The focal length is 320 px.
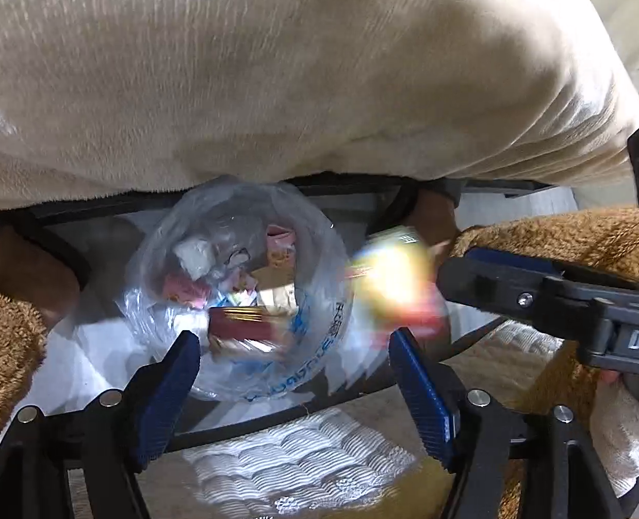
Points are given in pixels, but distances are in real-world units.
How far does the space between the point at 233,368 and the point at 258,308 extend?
3.53 inches

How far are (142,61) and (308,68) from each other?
1.78 inches

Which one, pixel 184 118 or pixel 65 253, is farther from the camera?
pixel 65 253

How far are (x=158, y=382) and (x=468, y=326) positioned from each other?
2.346 feet

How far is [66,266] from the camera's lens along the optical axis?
312 mm

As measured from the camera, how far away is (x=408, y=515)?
0.191 meters

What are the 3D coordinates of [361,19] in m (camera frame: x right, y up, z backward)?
(0.012, 0.059, -0.062)

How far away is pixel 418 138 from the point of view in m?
0.151

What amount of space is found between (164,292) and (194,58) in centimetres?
37.5

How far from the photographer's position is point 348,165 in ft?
0.628

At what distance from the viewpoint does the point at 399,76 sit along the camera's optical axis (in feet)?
0.290

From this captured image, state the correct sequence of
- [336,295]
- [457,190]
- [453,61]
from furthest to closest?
1. [457,190]
2. [336,295]
3. [453,61]

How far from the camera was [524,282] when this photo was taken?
0.331 feet

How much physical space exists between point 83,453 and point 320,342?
1.112ft

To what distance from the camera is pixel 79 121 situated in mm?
67

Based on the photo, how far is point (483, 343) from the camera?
0.528 metres

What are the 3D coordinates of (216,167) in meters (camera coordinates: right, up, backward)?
(-0.047, 0.042, -0.136)

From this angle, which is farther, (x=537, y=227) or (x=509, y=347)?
(x=509, y=347)

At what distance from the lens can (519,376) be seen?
1.244ft

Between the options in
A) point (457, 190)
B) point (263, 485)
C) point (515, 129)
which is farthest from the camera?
point (457, 190)

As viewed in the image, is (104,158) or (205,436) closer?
(104,158)

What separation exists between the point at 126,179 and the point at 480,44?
14.7 cm

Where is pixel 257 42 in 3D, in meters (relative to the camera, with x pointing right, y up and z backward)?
(-0.014, 0.053, -0.064)
